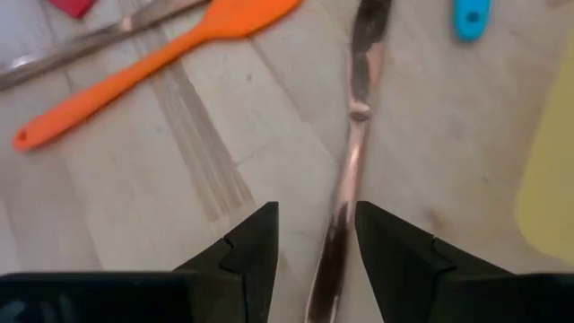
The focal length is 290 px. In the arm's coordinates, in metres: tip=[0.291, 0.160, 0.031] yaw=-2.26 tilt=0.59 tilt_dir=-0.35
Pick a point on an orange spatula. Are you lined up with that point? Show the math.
Orange spatula: at (236, 17)
Spot straight below the gripper: (327, 214)
Error right in the picture ≈ -0.052 m
Error up in the picture ≈ 0.120 m
Picture right, in the arm's axes = (cos(yaw), sin(yaw)) = (cos(-2.26), sin(-2.26)) = (-0.636, -0.772)
Picture up, in the arm's axes = (-sin(yaw), cos(yaw)) = (0.772, -0.636)
Move = error right * picture right + error up * picture up = -0.052 * (-0.636, -0.772) + 0.120 * (0.772, -0.636) = (0.126, -0.036) m
Goal = tip + move = (0.291, 0.160) + (0.126, -0.036) = (0.417, 0.124) m
Length of the move = sqrt(0.126^2 + (-0.036)^2) = 0.131 m
Lined up (within 0.02 m)? 0.131 >= 0.02, so no
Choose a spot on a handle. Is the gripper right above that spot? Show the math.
Handle: at (66, 115)
Spot straight below the gripper: (327, 214)
Error right in the picture ≈ -0.165 m
Error up in the picture ≈ 0.064 m
Picture right, in the arm's axes = (cos(yaw), sin(yaw)) = (cos(-2.26), sin(-2.26)) = (-0.636, -0.772)
Picture up, in the arm's axes = (-sin(yaw), cos(yaw)) = (0.772, -0.636)
Move = error right * picture right + error up * picture up = -0.165 * (-0.636, -0.772) + 0.064 * (0.772, -0.636) = (0.154, 0.087) m
Goal = tip + move = (0.291, 0.160) + (0.154, 0.087) = (0.445, 0.247) m
Length of the move = sqrt(0.154^2 + 0.087^2) = 0.177 m
Lined up (within 0.02 m)? 0.177 >= 0.02, so no
